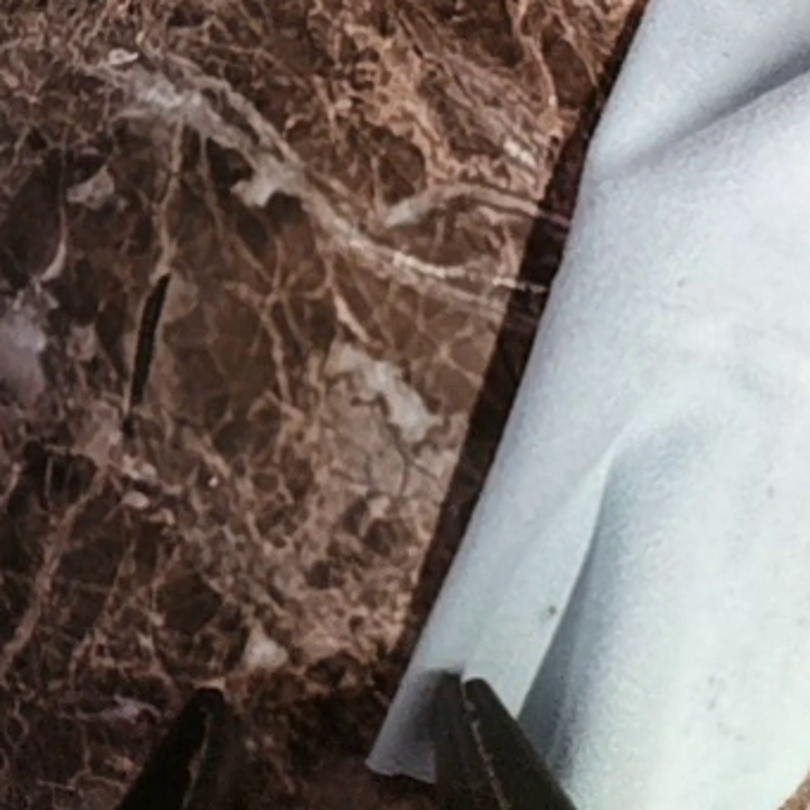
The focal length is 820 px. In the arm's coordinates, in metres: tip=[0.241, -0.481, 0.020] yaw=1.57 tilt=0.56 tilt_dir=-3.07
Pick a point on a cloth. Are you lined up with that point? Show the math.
Cloth: pixel (730, 443)
Where the gripper would land: (342, 704)
Gap right in the image ≈ 0.051 m
Gap up in the image ≈ 0.033 m
Image right, in the arm's axes = (cos(yaw), sin(yaw)) = (cos(1.57), sin(1.57)) = (0.001, 1.000)
Image up, in the arm's axes = (-sin(yaw), cos(yaw)) = (-1.000, 0.001)
Move = gap right × image right + gap up × image up = 0.051 × (0.001, 1.000) + 0.033 × (-1.000, 0.001) = (-0.033, 0.051) m
Goal = tip + move = (0.241, -0.481) + (-0.033, 0.051) = (0.208, -0.430) m
Length of the move = √((-0.033)² + 0.051²) = 0.061 m
Lined up (within 0.02 m)? 0.061 ≥ 0.02, so no
